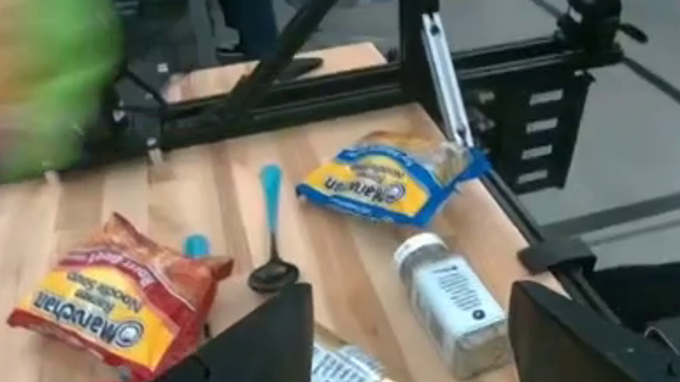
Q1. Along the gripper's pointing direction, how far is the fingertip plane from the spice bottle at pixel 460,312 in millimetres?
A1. 243

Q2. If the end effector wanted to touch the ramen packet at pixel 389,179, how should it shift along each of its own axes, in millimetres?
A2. 7 right; 90 down; 384 forward

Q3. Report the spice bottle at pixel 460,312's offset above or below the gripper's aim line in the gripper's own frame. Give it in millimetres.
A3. 142 down

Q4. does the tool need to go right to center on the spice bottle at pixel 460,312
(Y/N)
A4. Y

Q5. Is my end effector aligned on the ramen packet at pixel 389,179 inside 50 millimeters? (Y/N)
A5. N

